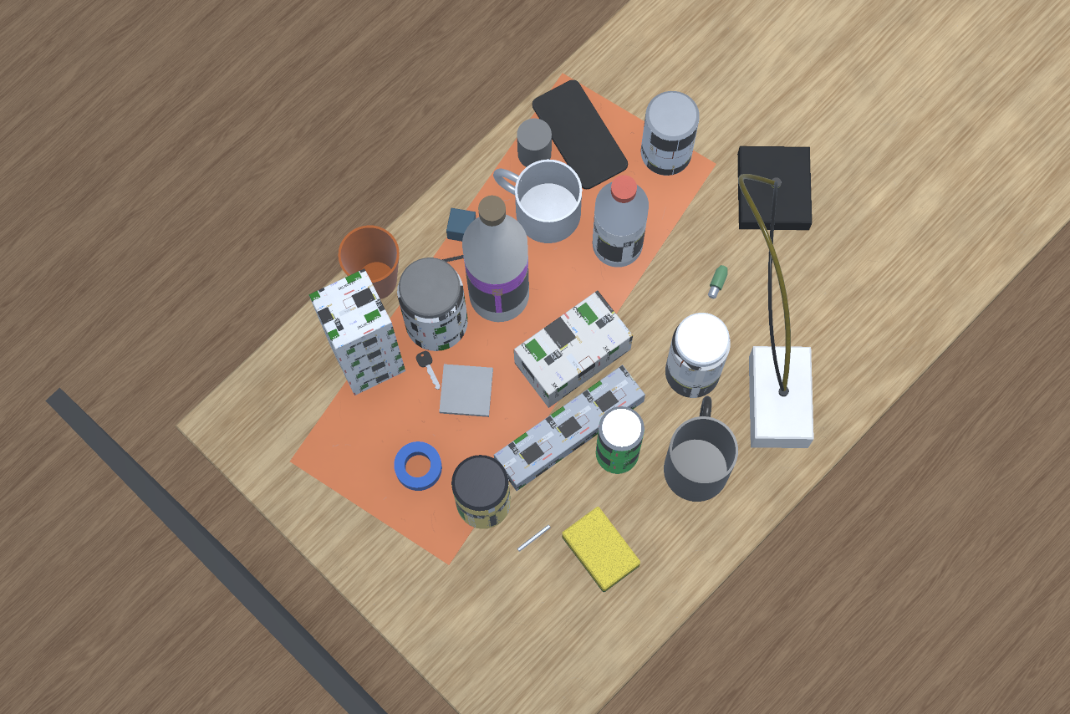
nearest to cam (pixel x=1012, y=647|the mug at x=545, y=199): the mug at x=545, y=199
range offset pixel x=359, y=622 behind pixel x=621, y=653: 78 centimeters
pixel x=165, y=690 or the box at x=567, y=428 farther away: pixel x=165, y=690
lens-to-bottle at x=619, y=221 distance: 208 centimeters
